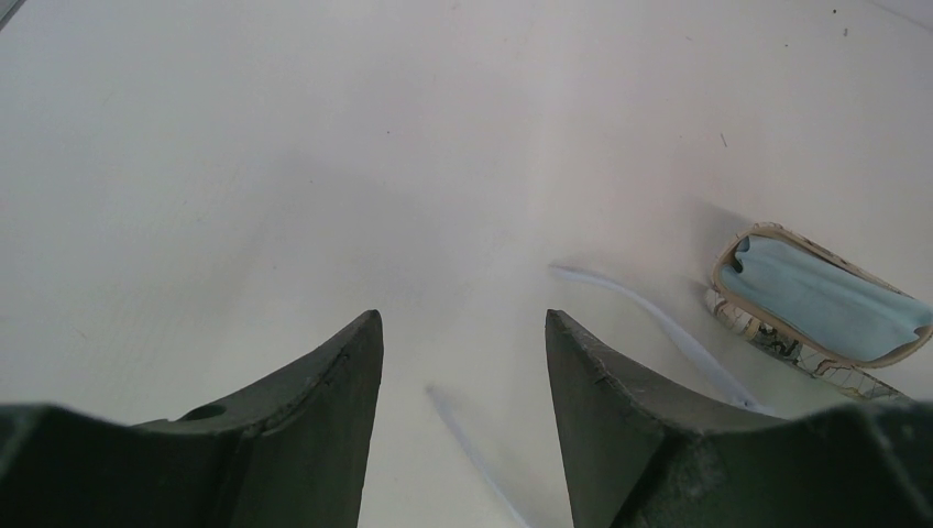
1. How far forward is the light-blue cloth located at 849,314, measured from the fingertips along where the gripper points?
9.9 centimeters or so.
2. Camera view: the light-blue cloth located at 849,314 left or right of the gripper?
Right, that's it.
